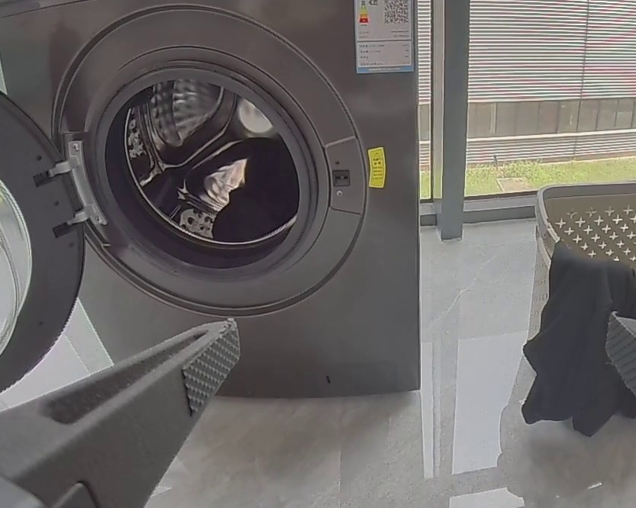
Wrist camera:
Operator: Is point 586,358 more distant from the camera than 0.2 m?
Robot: Yes
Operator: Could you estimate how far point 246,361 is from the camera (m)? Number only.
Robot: 0.733
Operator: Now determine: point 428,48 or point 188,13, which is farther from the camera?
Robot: point 428,48
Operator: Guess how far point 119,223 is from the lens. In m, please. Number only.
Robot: 0.596
